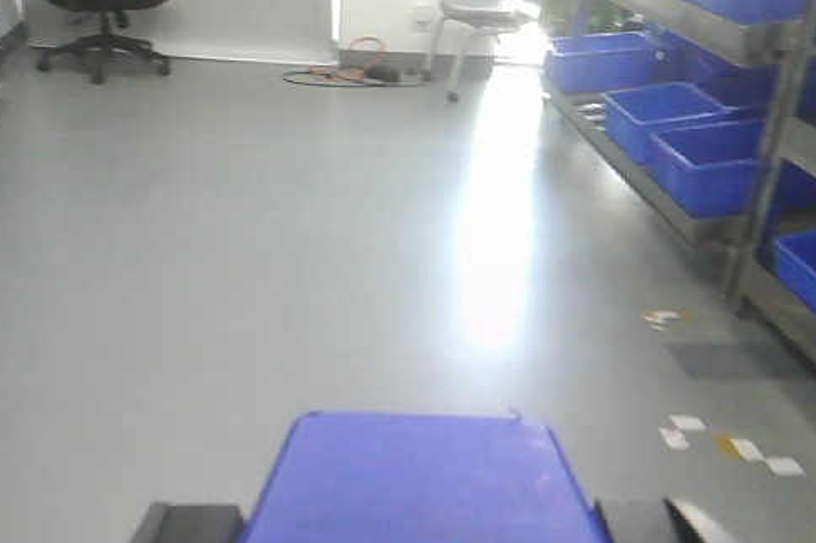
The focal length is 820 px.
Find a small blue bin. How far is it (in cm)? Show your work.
Position in the image: (664, 103)
Endpoints: (606, 131), (725, 112)
Size in pixels = sqrt((725 - 606)^2 + (131 - 112)^2) = 121 px
Real size ≈ 41.5 cm
Depth = focal length * real size / size in pixels = 820 * 41.5 / 121 = 281.2 cm
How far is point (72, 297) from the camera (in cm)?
217.0
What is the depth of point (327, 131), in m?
3.567
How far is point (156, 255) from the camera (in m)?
2.426
